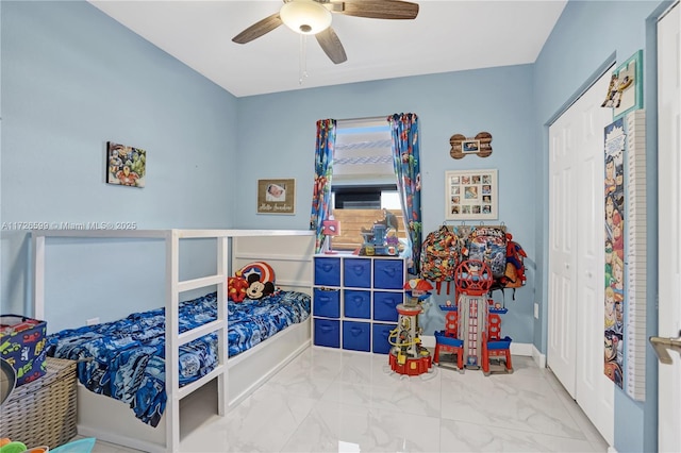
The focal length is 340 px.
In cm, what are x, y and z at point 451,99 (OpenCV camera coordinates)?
(105, -120, 323)

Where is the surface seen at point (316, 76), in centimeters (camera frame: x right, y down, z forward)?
(-23, -146, 332)

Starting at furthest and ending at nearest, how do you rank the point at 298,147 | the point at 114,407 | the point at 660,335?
1. the point at 298,147
2. the point at 114,407
3. the point at 660,335

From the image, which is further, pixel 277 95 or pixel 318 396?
pixel 277 95

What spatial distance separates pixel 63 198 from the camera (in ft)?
7.11

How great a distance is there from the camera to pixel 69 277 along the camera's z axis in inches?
87.5

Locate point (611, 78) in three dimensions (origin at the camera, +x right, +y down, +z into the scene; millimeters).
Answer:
(1297, -711, 1639)

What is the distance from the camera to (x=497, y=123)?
10.3ft

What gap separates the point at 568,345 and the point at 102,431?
2806 mm

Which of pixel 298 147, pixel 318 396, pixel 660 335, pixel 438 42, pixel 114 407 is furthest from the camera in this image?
pixel 298 147

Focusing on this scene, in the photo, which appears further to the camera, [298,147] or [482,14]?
[298,147]

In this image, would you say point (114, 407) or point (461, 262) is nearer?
point (114, 407)

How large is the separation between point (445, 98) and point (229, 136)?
230cm

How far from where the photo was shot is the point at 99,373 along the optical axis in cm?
176

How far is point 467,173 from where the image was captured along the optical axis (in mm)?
3168

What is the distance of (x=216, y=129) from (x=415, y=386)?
10.0ft

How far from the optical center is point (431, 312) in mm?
3242

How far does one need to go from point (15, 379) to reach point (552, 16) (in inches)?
146

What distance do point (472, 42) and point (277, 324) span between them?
270 cm

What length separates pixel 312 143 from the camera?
3648mm

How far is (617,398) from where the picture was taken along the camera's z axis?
1593mm

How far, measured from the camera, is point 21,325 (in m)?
1.62

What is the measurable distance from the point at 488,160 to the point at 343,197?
148 centimetres
